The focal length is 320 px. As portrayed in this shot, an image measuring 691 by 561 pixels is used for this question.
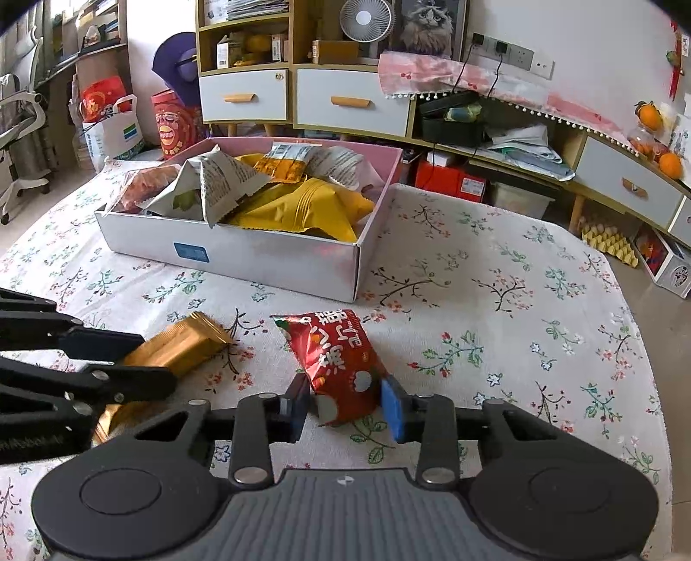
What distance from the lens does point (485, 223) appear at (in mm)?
300

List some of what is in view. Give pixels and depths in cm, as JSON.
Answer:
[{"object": "red snack packet", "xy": [335, 360], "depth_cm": 13.3}, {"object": "gold bar", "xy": [181, 343], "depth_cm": 15.9}]

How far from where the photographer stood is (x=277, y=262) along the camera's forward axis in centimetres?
19.7

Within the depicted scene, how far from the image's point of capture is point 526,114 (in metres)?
0.746

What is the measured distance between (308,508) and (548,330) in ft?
0.727

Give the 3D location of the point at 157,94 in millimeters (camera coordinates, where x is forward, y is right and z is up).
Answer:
(1026, -856, 952)

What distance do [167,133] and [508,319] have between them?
1454 mm

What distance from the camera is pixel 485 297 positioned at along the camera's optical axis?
0.225 m

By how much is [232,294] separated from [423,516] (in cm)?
19.4

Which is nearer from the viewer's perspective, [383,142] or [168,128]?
[383,142]

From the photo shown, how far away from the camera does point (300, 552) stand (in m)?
0.037

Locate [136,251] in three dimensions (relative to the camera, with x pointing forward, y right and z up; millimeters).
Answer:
(233, -183, 47)

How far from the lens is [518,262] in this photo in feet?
0.851

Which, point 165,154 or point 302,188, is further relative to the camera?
point 165,154

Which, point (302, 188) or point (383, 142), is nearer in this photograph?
point (302, 188)

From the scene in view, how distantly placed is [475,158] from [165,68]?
1176 millimetres

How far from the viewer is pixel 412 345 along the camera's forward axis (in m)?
0.190

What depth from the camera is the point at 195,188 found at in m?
0.201
